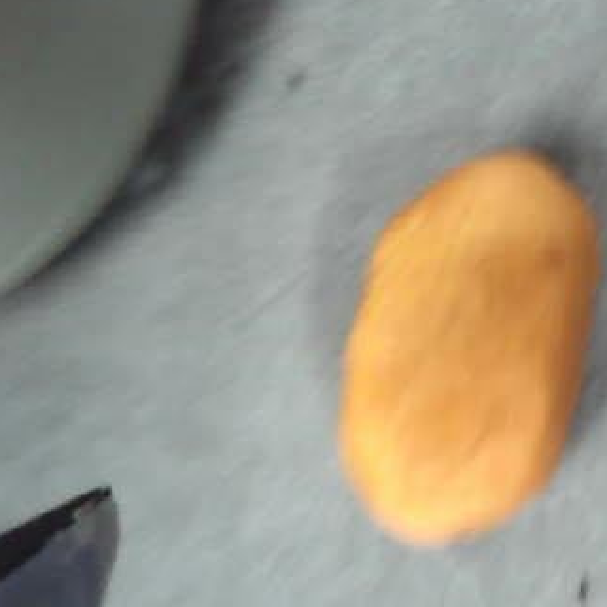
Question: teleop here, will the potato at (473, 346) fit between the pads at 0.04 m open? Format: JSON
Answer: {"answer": false}

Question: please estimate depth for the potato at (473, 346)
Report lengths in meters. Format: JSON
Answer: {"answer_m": 0.191}

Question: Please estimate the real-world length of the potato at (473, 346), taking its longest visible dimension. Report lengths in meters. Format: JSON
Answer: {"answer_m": 0.093}

